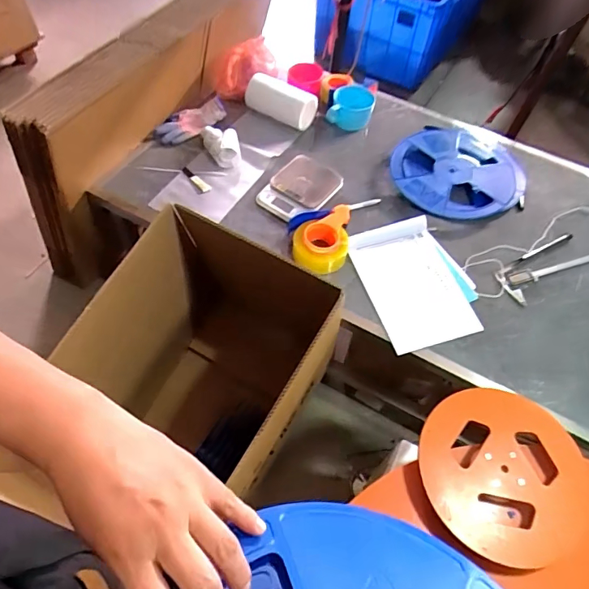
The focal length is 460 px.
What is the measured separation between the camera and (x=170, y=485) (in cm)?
28.5

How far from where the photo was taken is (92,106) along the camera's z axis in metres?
0.979

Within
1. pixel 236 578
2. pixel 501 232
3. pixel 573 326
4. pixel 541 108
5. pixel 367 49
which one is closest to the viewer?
pixel 236 578

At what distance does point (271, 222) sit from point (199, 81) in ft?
2.089

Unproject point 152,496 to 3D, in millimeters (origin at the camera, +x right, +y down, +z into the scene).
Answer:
(-83, 119, 274)

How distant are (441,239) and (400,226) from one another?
10.0 centimetres

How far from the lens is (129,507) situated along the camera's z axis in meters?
0.269

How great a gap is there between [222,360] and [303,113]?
0.696m

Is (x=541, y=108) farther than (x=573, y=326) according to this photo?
Yes

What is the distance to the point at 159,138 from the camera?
1.215 meters

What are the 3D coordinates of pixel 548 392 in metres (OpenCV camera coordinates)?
(0.504, 0.194, 0.922)

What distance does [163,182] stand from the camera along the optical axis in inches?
45.59

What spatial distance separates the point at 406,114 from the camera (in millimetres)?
1295

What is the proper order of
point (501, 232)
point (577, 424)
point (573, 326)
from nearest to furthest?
point (577, 424), point (573, 326), point (501, 232)

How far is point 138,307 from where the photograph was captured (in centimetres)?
117.5

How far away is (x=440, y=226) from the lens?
1.097 m

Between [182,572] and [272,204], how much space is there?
37.05 inches

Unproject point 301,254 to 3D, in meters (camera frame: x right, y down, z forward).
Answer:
(0.015, -0.089, 1.031)

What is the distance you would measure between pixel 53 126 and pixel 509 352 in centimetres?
106.5

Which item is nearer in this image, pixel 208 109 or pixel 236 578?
pixel 236 578

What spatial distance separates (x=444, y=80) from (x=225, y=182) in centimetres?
144.5

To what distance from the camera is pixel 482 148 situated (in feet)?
4.031
